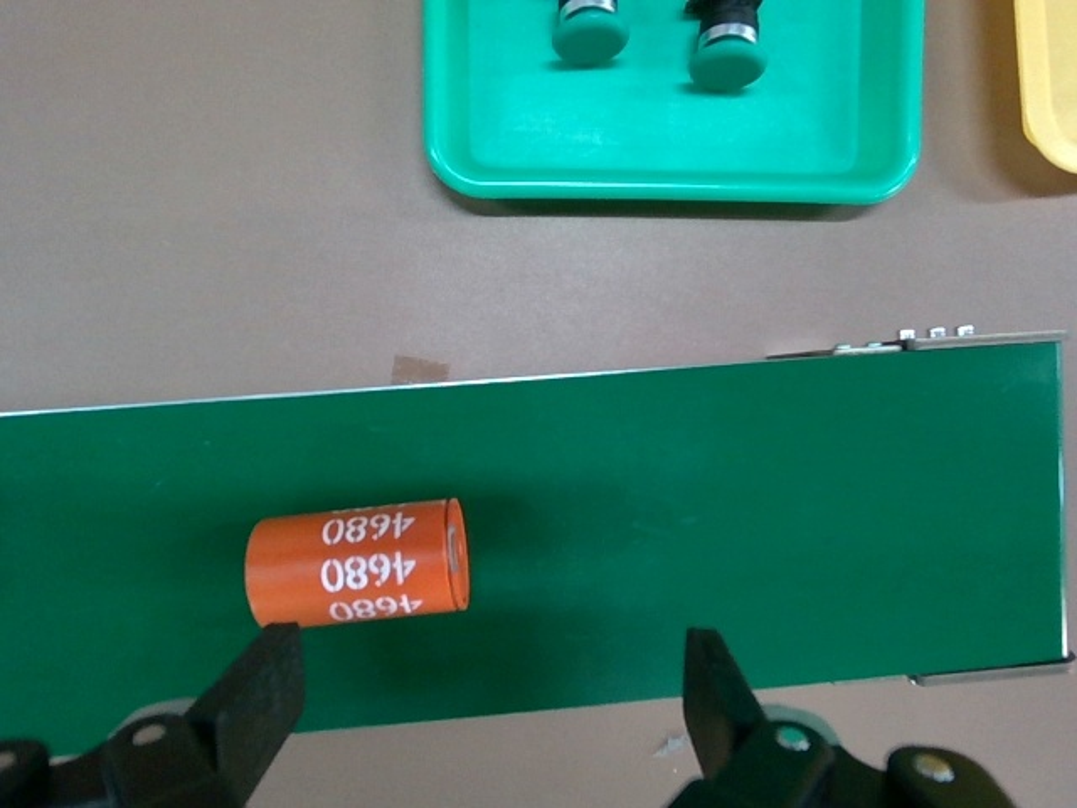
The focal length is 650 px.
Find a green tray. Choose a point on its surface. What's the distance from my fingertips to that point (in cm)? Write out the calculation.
Where the fingertips would meet: at (499, 643), depth ≈ 16.4 cm
Green tray: at (522, 125), depth ≈ 34.4 cm
Ahead = object depth − fingertip depth = 34.4 − 16.4 = 18.0 cm
Right of the fingertips ≈ 0.0 cm
Down from the fingertips ≈ -20.9 cm
Straight-line distance = √(ahead² + right² + down²) = √(18.0² + 0.0² + (-20.9)²) = 27.6 cm
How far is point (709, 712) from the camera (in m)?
0.125
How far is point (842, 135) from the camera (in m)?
0.353
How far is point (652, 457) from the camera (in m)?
0.285
